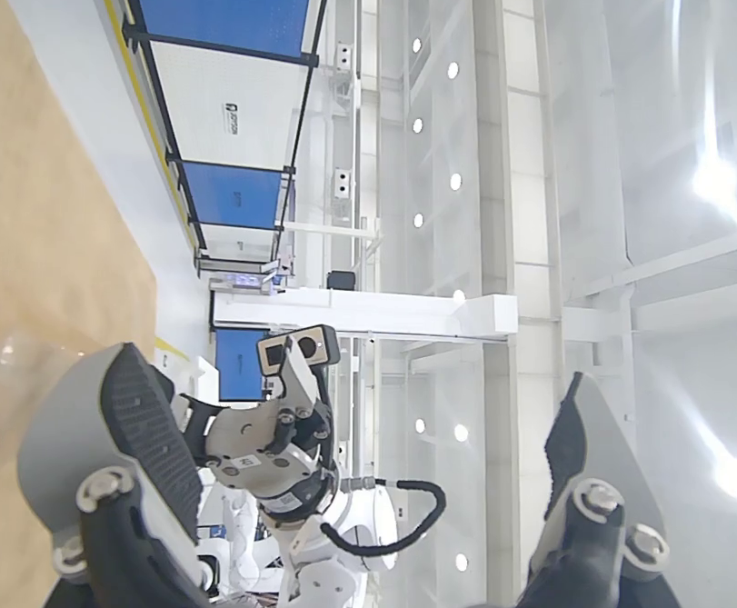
The spot at pixel (x=374, y=124) or the spot at pixel (x=690, y=178): which one is nearer the camera?
The spot at pixel (x=690, y=178).
The spot at pixel (x=264, y=553) or the spot at pixel (x=592, y=260): which one is nearer the camera?
The spot at pixel (x=264, y=553).
The spot at pixel (x=199, y=34) or the spot at pixel (x=541, y=96): which one is nearer the camera?
The spot at pixel (x=199, y=34).
What distance separates the spot at pixel (x=244, y=118) from the camera?
3.47 meters.
